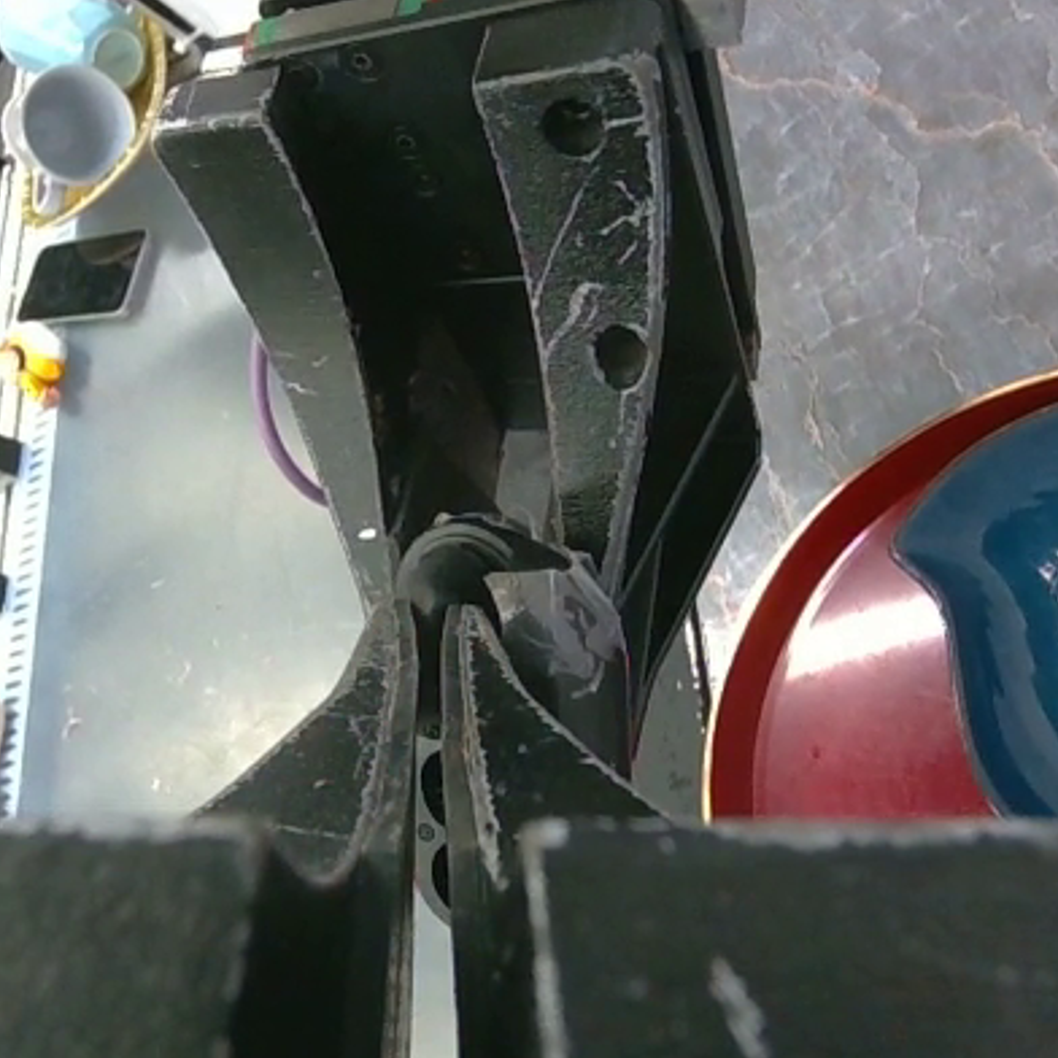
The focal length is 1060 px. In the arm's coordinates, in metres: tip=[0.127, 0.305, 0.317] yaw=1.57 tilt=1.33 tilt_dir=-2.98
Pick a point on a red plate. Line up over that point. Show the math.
Red plate: at (835, 724)
Going straight down, the gripper lands at: (905, 822)
Error right in the picture ≈ -0.018 m
Error up in the picture ≈ 0.036 m
Picture right, in the arm's axes = (cos(yaw), sin(yaw)) = (cos(1.57), sin(1.57)) = (0.001, 1.000)
Picture up, in the arm's axes = (-sin(yaw), cos(yaw)) = (-1.000, 0.001)
Move = error right × picture right + error up × picture up = -0.018 × (0.001, 1.000) + 0.036 × (-1.000, 0.001) = (-0.036, -0.018) m
Target = tip + move = (0.127, 0.305) + (-0.036, -0.018) = (0.091, 0.287) m
Distance to move = √((-0.036)² + (-0.018)²) = 0.040 m
Lined up before the move (within 0.02 m)? 0.040 ≥ 0.02, so no
